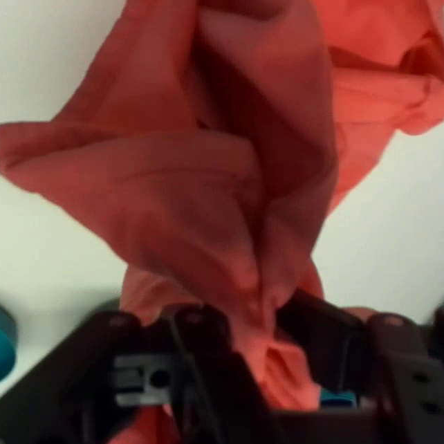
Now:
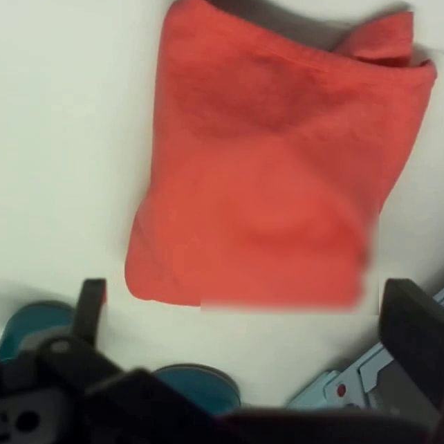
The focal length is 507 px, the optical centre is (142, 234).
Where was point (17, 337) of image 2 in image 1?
hidden
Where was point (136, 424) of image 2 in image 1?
on the gripper
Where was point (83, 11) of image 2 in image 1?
out of view
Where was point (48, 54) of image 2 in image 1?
out of view
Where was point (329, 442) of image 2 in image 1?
on the gripper
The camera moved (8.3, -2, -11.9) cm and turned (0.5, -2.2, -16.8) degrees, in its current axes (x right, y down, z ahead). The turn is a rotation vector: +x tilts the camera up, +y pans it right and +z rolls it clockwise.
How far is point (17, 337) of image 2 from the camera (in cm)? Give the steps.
Match in image 1: hidden, so can't triangulate
Depth ≈ 55.1 cm
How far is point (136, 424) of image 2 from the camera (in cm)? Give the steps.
Match in image 1: it moves with the camera, so can't triangulate
Depth ≈ 8.5 cm
